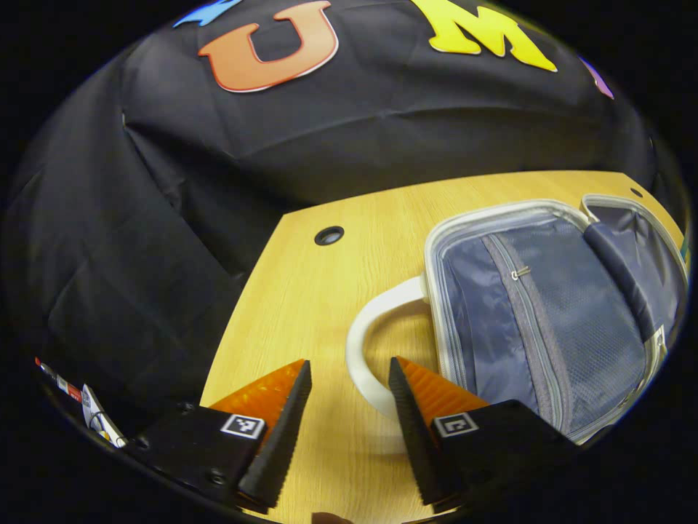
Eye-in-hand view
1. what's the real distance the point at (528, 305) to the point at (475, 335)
About 0.058 metres.
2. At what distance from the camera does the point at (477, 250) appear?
About 0.204 metres.
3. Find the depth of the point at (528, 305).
About 0.148 metres.
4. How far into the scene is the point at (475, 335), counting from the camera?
About 0.150 metres.
